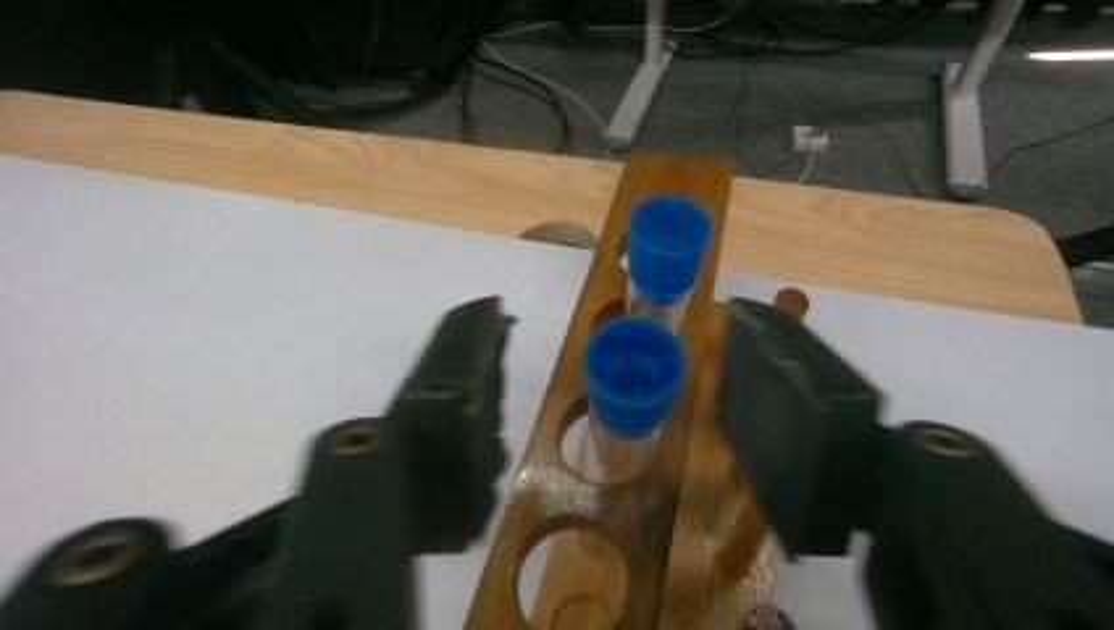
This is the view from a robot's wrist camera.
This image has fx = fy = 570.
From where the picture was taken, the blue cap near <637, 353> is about 9.8 centimeters away.
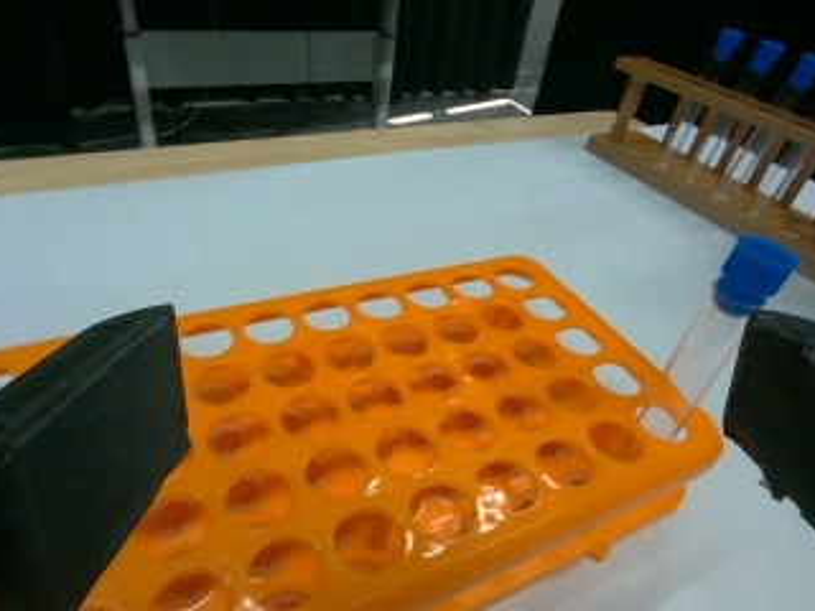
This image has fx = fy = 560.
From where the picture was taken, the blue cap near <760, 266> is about 14.8 centimeters away.
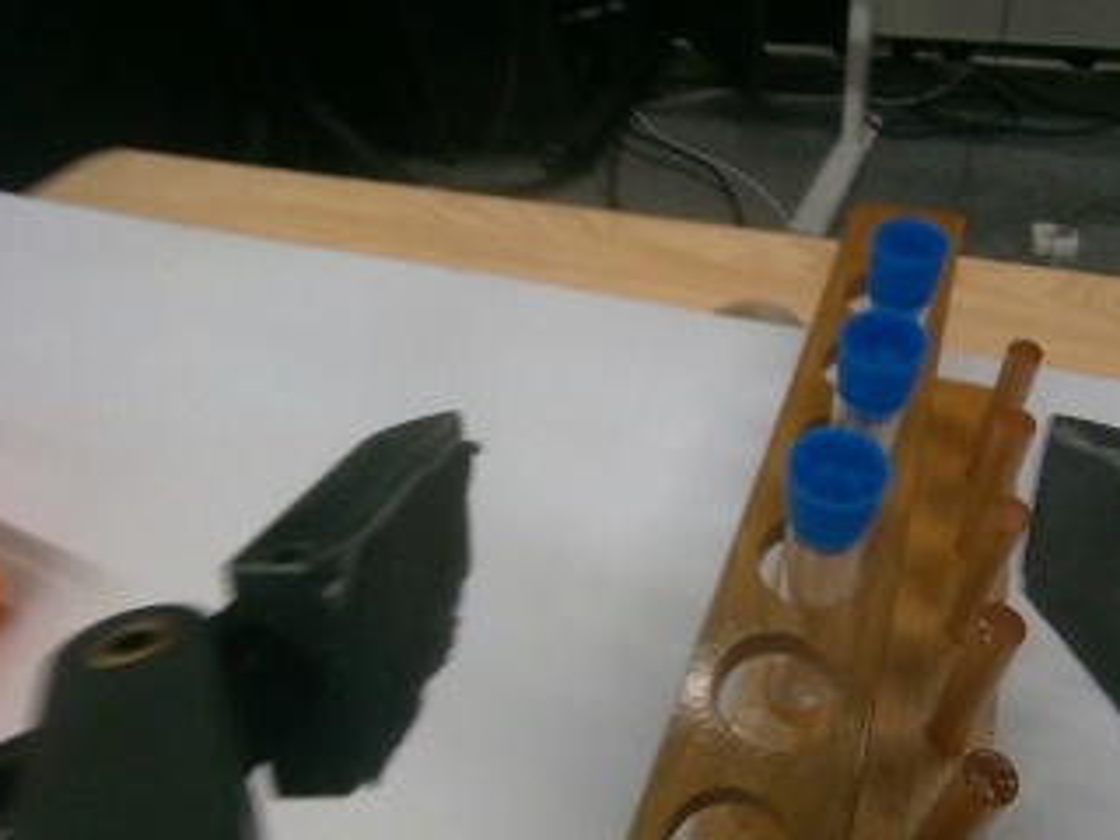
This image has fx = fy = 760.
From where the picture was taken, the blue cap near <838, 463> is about 12.9 centimeters away.
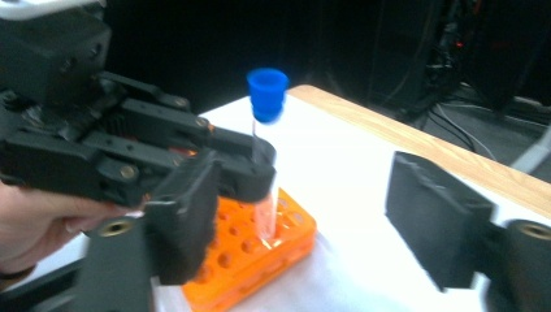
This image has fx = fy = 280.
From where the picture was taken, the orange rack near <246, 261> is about 22.7 centimeters away.
